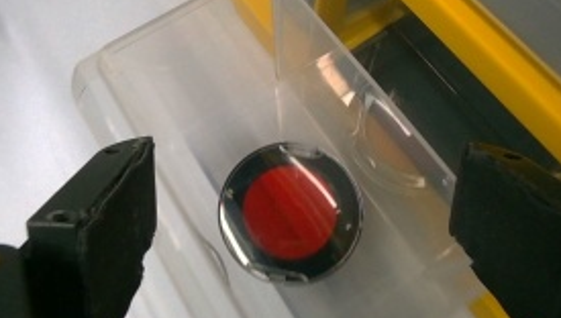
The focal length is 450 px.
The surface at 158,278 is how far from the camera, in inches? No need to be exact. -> Roughly 8 in
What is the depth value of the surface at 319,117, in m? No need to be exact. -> Roughly 0.24 m
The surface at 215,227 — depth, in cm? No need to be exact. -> Roughly 22 cm
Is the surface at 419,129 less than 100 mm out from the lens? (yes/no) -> No
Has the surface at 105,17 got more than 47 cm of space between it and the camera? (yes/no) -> No
